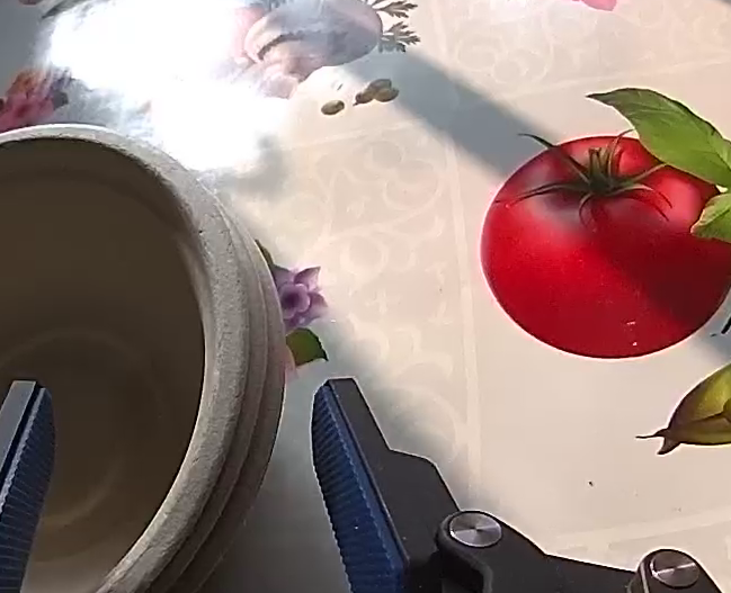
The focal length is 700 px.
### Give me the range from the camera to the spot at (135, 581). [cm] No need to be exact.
10 centimeters

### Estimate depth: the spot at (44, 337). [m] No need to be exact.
0.17 meters

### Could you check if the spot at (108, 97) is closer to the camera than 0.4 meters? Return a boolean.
true

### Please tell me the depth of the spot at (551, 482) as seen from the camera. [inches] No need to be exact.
6 inches

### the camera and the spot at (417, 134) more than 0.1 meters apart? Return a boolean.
true

